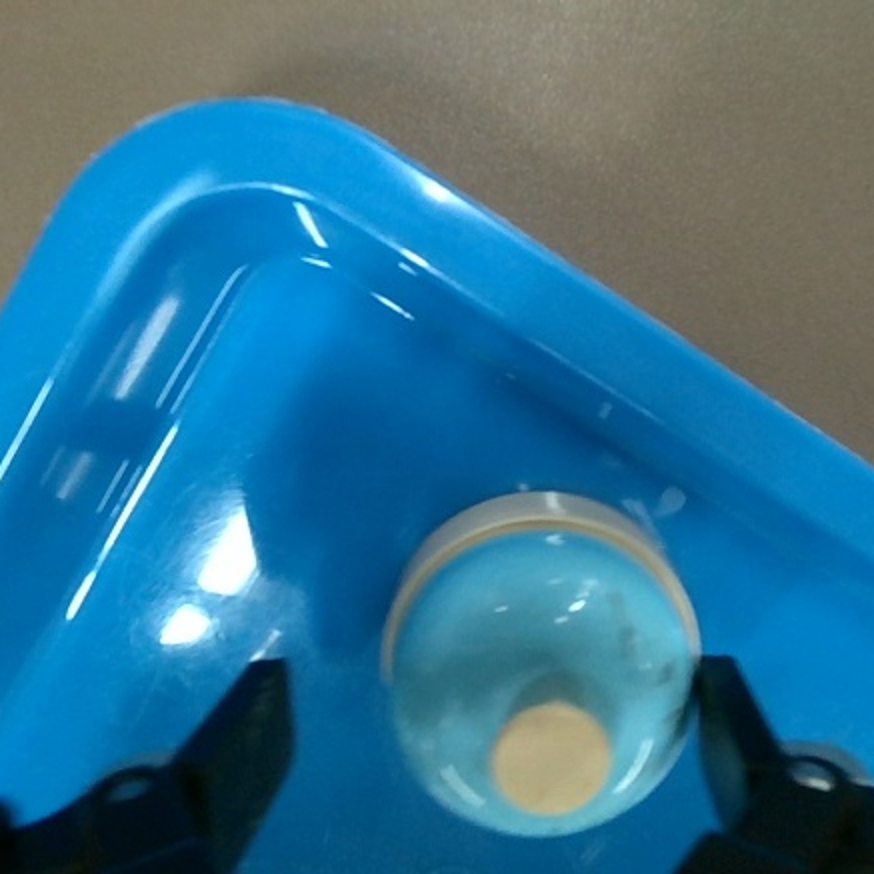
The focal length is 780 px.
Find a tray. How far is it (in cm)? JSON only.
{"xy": [199, 313], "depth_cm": 14.4}
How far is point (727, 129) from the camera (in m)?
0.154
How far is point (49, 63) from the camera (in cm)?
14.5
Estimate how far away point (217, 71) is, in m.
0.147
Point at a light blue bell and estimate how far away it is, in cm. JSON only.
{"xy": [543, 665], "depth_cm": 13.2}
